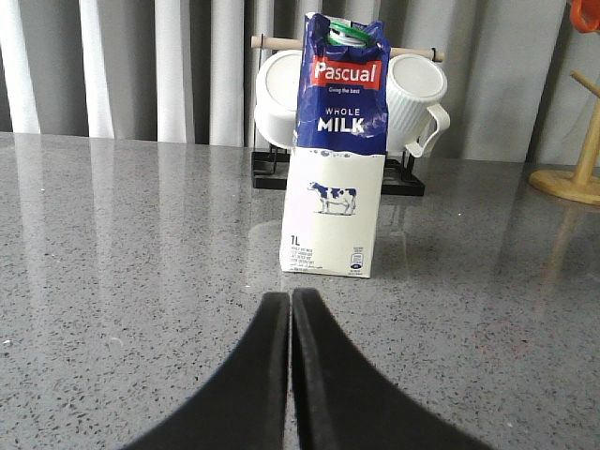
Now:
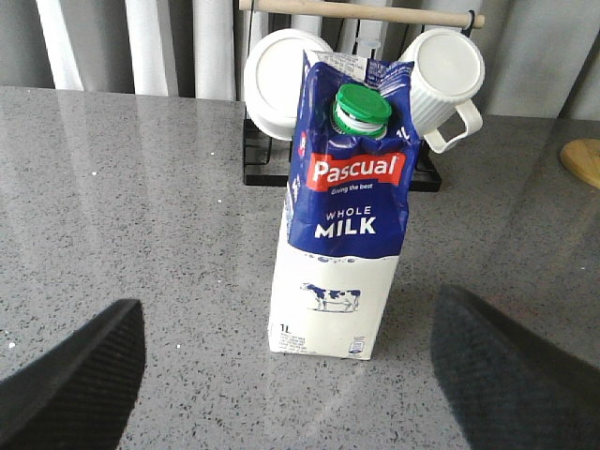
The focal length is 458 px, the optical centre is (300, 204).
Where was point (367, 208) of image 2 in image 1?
[357, 110]
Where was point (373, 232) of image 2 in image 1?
[362, 131]
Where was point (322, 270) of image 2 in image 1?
[325, 165]
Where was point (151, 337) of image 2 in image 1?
[178, 261]
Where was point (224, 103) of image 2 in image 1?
[234, 148]
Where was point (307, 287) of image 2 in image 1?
[312, 186]
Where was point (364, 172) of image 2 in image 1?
[352, 78]
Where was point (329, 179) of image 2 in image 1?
[327, 76]
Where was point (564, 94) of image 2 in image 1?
[526, 139]
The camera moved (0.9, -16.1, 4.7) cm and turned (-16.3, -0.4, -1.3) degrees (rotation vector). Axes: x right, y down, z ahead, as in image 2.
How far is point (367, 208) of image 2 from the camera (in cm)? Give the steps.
Match in image 1: (357, 110)
Lens distortion: small
With the camera's turn undone = (357, 110) rotated by (16.3, 0.4, 1.3) degrees = (371, -37)
Shift in y = -37 − 208 = -245 px
Pixels from centre = -37 − 204 = -241 px
Depth = (focal length × move down − pixels from centre × move ahead) / shift = (458 × (-16.1) − (-241) × 4.7) / (-245) = (-7373.8 − (-1132.7)) / (-245) = -6241.1 / (-245) = 25.5 cm
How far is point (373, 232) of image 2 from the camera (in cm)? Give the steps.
Match in image 1: (362, 131)
Lens distortion: small
With the camera's turn undone = (362, 131) rotated by (16.3, 0.4, 1.3) degrees = (375, -12)
Shift in y = -12 − 232 = -244 px
Pixels from centre = -12 − 204 = -216 px
Depth = (focal length × move down − pixels from centre × move ahead) / shift = (458 × (-16.1) − (-216) × 4.7) / (-244) = (-7373.8 − (-1015.2)) / (-244) = -6358.6 / (-244) = 26.1 cm
